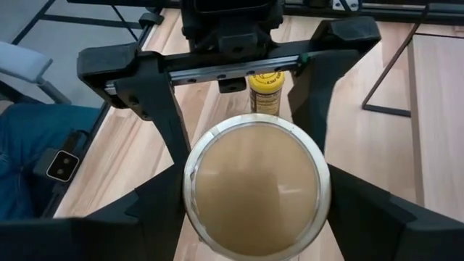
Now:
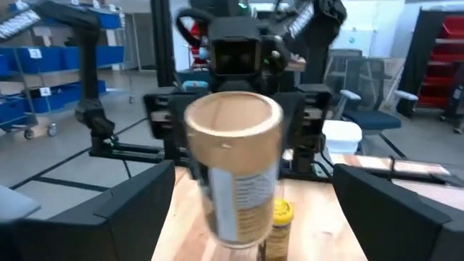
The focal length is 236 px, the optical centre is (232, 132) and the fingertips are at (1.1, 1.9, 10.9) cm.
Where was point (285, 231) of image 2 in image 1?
[274, 97]
